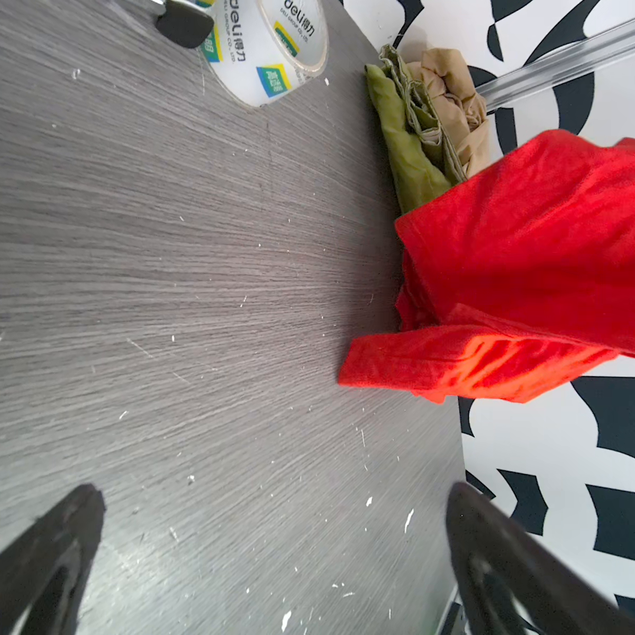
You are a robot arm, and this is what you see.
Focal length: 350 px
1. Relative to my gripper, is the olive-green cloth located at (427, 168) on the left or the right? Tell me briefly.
Going by the photo, right.
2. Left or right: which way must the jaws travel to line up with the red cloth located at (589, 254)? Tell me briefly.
I'm going with right.
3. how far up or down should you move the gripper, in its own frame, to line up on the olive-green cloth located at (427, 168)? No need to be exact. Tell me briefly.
Shift 4cm up.
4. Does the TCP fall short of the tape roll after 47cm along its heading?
No
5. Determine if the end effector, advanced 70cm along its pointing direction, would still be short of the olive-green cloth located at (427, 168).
No
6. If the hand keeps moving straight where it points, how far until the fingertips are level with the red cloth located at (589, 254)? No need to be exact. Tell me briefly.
Close to 20cm.
